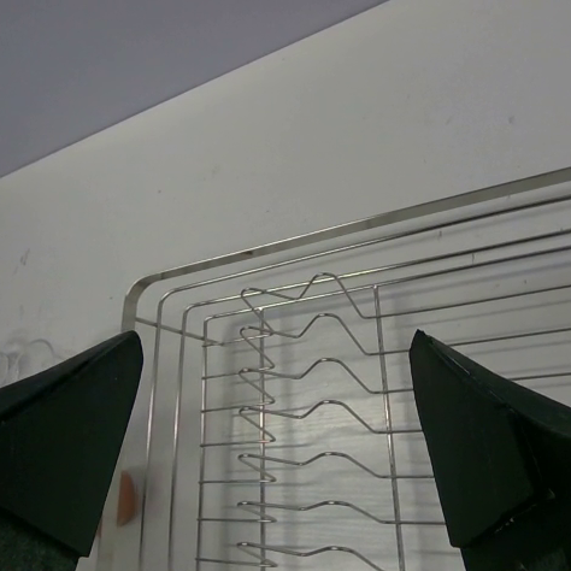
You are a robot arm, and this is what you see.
The forward offset of the rack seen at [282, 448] from the gripper's fingertips along the gripper's pointing direction is 7.3 cm.
